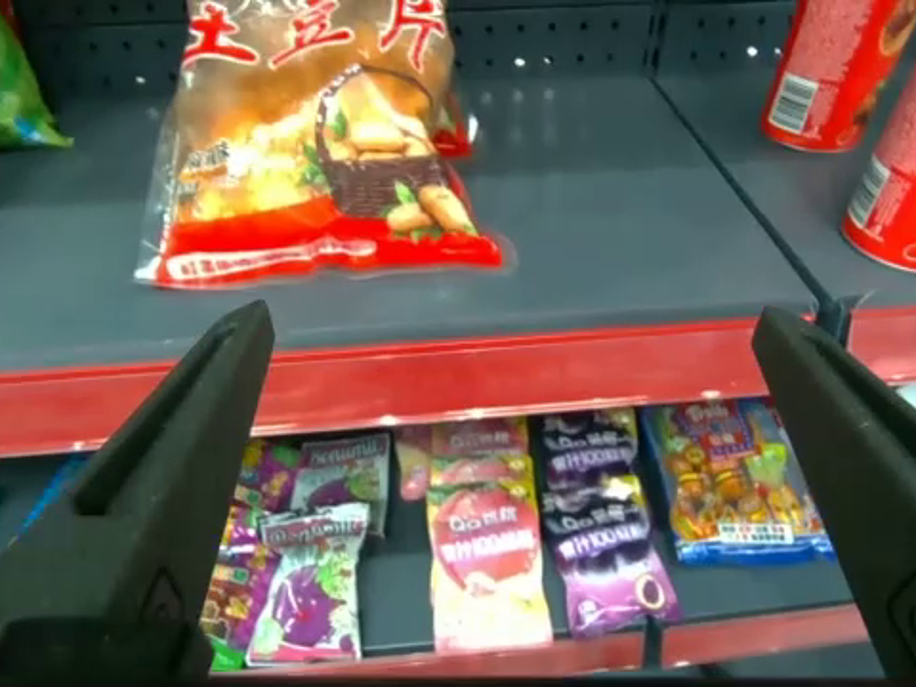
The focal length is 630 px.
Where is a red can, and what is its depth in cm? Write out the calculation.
Location: (850, 35)
Opposite edges: (785, 50), (881, 81)
Apparent span = √((881 - 785)² + (81 - 50)²) = 101 px
True span ≈ 6.0 cm
Depth = focal length × true span / apparent span = 630 × 6.0 / 101 = 37.4 cm
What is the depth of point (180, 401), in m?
0.099
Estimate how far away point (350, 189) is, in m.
0.303
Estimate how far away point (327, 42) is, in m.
0.306
